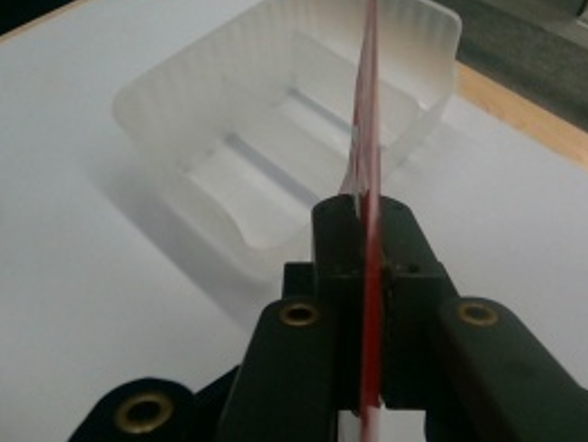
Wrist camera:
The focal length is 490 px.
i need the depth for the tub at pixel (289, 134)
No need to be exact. 35 cm.
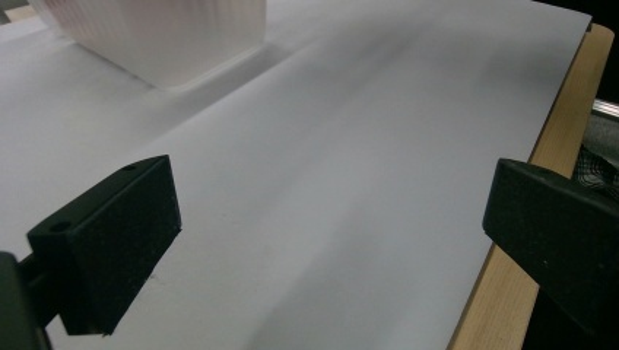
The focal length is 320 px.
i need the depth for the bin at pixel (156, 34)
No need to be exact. 23 cm.
